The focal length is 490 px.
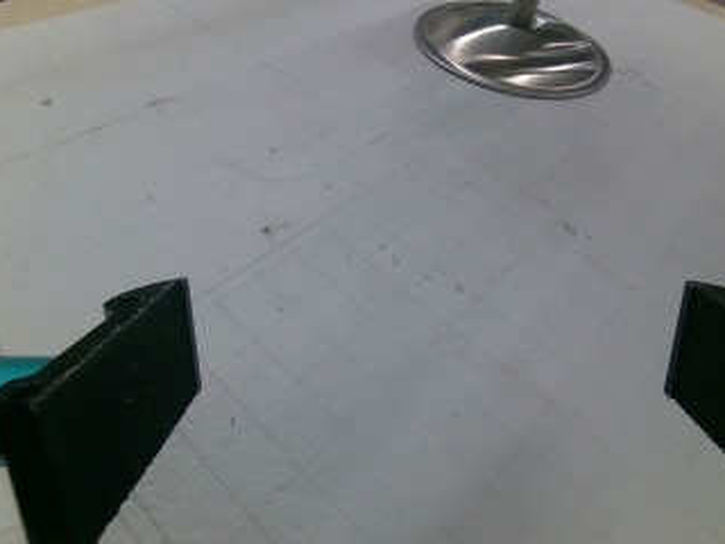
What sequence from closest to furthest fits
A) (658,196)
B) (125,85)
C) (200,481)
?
(200,481), (658,196), (125,85)

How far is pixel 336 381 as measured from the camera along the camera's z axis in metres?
0.179

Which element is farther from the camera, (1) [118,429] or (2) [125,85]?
(2) [125,85]

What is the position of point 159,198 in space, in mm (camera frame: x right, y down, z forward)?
(-94, -34, 231)

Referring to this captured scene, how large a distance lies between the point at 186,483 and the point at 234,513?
18mm

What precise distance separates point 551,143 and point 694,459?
0.186 metres

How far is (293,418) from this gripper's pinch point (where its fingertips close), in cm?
8.0

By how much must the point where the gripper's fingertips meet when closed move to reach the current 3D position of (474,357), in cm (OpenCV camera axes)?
(2.9, 2.5, 7.6)

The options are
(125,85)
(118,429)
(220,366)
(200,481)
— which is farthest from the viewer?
(125,85)

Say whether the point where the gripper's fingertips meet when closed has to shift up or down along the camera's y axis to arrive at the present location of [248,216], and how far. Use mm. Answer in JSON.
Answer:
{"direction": "up", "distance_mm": 33}

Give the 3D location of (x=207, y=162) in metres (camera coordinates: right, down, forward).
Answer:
(-0.078, -0.055, 0.251)

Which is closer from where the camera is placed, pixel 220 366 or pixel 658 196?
pixel 220 366

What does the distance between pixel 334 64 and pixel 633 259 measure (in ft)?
0.718

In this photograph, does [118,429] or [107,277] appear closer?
[118,429]

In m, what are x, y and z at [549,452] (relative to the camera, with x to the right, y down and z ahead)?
(0.065, 0.062, 0.167)

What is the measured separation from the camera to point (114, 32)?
32.6cm

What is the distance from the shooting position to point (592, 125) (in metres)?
0.306

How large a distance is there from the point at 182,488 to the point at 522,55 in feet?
1.117

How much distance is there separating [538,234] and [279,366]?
139 mm

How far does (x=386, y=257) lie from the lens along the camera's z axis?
0.219 metres

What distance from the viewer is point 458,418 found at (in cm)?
17.3

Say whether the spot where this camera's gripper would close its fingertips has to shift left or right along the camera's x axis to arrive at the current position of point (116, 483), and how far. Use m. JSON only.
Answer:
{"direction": "left", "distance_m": 0.049}

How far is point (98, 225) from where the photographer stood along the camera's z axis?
0.218 meters

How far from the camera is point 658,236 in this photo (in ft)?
0.799

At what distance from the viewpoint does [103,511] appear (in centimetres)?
6.8

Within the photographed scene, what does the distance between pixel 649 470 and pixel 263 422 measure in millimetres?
134

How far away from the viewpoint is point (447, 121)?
0.293 m
